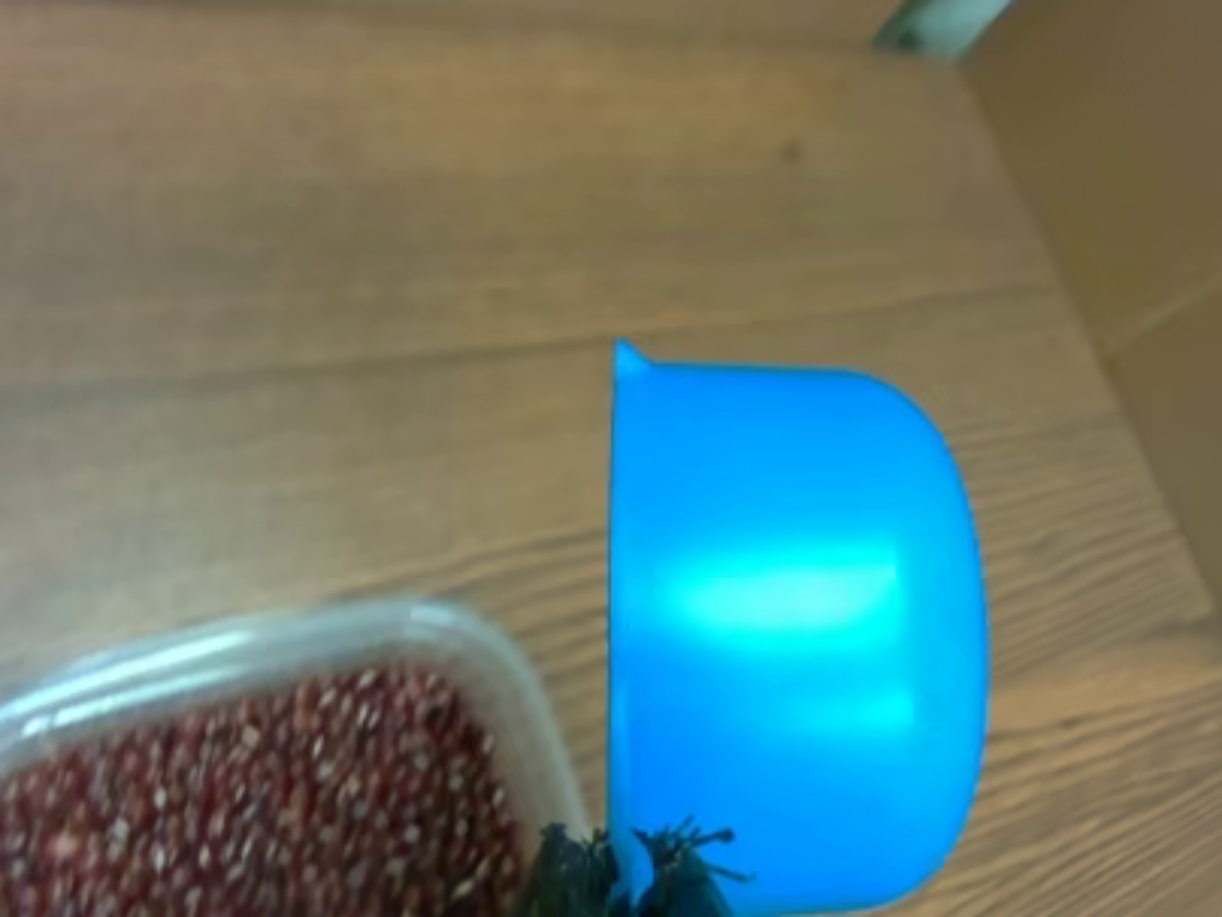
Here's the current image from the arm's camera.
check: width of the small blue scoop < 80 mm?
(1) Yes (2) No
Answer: 1
